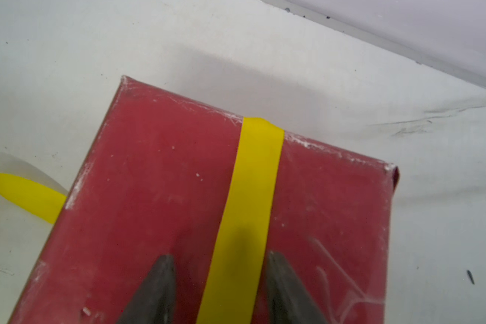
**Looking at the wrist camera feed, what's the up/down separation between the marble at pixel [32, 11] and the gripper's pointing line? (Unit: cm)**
up: 7.2

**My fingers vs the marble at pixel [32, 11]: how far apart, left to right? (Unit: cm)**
left: 17.0

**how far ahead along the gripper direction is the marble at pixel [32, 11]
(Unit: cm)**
18.1

